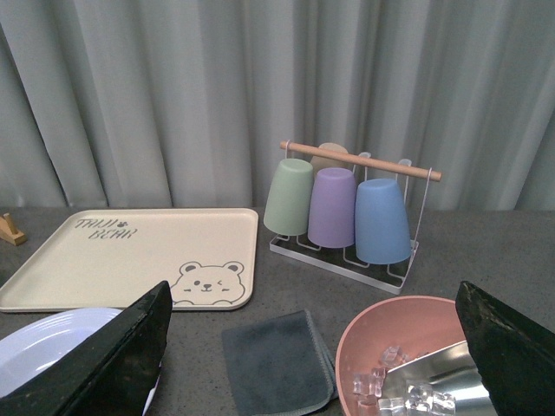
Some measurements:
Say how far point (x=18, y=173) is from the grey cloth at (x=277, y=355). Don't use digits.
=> Sixty-seven centimetres
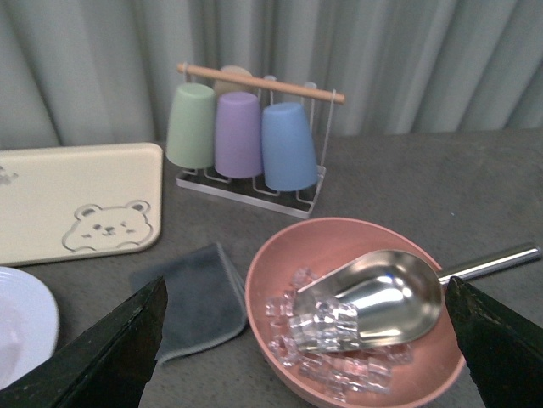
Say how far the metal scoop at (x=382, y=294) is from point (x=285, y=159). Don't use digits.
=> Twenty-two centimetres
